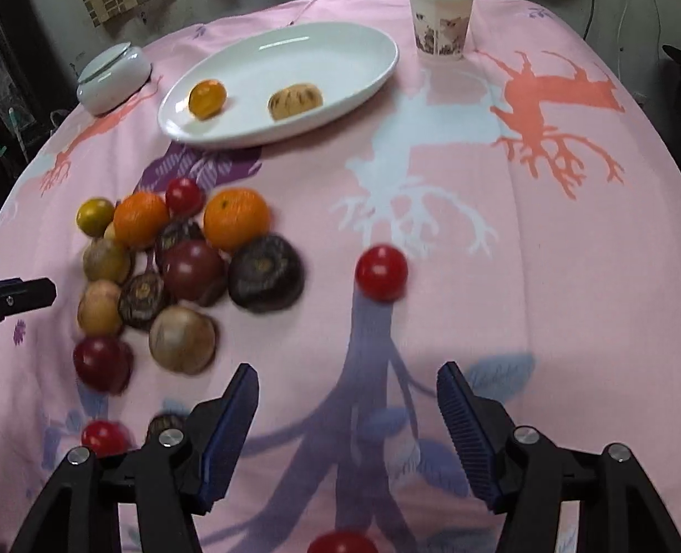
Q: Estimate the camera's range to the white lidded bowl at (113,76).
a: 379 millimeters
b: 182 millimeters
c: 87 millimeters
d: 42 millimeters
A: a
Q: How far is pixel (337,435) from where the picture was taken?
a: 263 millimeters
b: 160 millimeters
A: b
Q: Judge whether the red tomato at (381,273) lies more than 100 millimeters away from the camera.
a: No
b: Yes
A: b
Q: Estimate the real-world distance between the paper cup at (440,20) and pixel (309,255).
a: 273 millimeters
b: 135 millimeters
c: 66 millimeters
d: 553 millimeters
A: a
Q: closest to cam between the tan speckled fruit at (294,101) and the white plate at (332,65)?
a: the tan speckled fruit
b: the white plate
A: a
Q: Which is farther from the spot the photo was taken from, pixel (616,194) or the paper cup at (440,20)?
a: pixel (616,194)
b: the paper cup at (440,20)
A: b
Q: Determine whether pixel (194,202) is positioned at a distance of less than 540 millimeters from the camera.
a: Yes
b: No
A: a
